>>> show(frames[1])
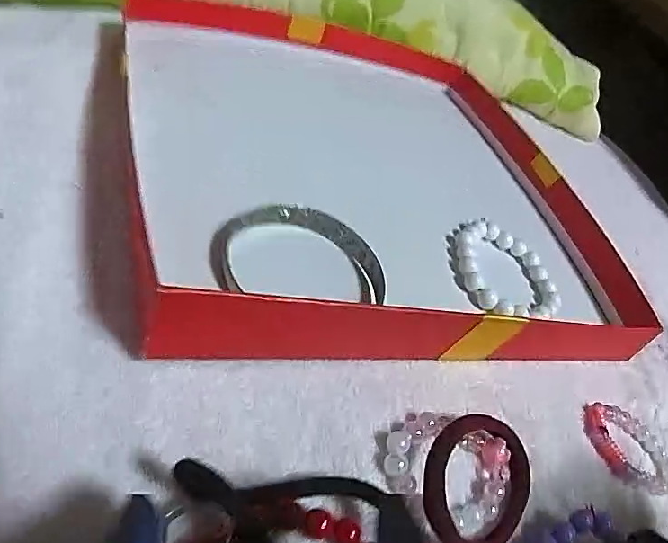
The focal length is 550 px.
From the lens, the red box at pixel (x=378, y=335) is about 186 millimeters away.
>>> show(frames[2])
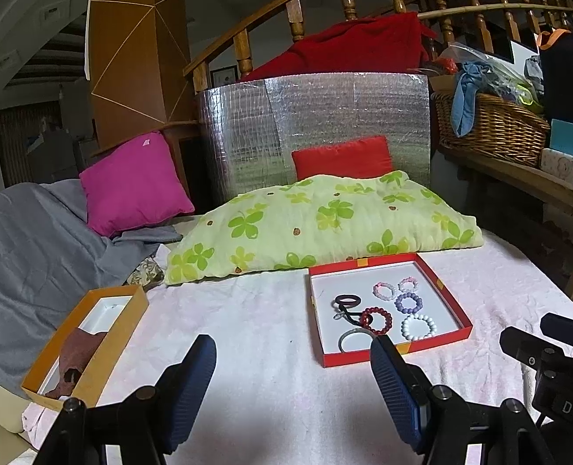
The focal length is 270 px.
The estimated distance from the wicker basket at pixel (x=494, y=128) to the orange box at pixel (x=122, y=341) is 1190 millimeters.
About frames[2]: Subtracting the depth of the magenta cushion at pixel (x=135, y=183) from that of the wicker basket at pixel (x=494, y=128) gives -189 millimeters.
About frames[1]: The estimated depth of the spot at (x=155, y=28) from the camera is 324 millimeters.
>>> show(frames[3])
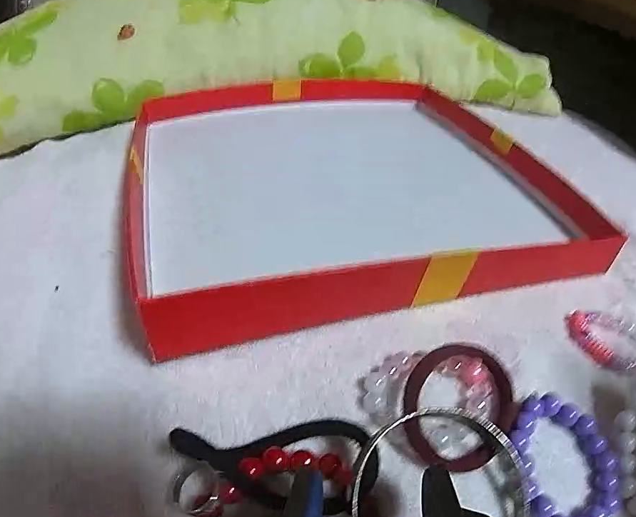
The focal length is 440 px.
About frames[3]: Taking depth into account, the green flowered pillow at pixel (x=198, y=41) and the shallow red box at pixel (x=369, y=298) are 337 millimeters apart.
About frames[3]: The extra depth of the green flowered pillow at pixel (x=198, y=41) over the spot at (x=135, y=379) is 221 millimeters.
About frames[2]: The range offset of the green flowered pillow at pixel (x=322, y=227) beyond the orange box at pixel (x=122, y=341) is 199 millimeters.
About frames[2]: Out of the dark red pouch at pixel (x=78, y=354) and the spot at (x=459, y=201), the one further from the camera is the spot at (x=459, y=201).
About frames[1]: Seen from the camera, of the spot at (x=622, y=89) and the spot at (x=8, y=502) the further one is the spot at (x=622, y=89).
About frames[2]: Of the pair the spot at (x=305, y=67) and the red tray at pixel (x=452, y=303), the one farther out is the spot at (x=305, y=67).
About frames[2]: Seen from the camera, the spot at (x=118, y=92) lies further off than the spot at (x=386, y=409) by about 589 millimeters.
